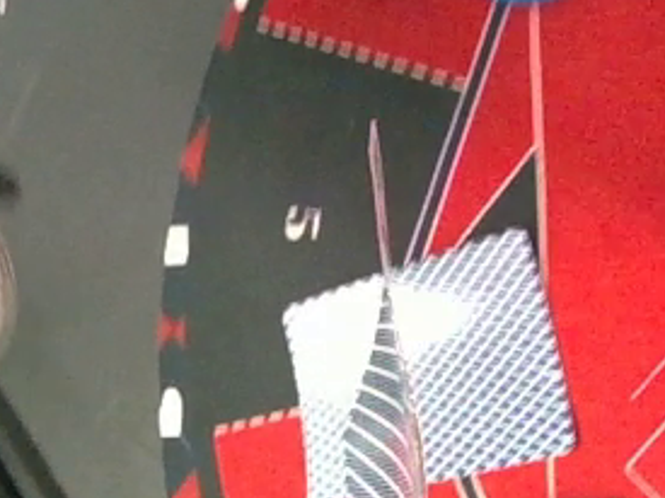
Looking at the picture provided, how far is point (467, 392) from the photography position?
10.24 inches

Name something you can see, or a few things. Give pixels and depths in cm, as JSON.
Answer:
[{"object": "dealt card", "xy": [480, 346], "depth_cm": 26.1}]

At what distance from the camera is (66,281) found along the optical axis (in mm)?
369

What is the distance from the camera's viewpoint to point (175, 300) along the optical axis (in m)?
0.333

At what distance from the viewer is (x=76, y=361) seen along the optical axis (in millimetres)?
359

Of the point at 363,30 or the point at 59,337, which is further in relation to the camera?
the point at 59,337

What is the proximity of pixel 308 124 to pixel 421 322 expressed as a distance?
0.081 metres

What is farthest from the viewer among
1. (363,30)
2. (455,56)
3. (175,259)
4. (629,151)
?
(175,259)

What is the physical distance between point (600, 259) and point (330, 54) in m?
0.118

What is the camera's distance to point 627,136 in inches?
9.76

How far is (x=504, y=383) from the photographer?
0.835ft

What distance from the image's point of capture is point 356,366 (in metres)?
0.284

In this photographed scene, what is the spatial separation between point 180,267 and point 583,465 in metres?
0.159

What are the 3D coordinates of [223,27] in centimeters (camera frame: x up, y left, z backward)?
(7.9, 3.8, -34.3)

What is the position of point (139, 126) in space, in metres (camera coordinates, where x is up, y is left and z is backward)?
(0.046, 0.072, -0.361)

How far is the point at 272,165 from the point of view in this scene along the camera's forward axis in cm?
31.8

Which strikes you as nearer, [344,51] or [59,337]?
[344,51]

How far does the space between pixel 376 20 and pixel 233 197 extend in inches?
3.00
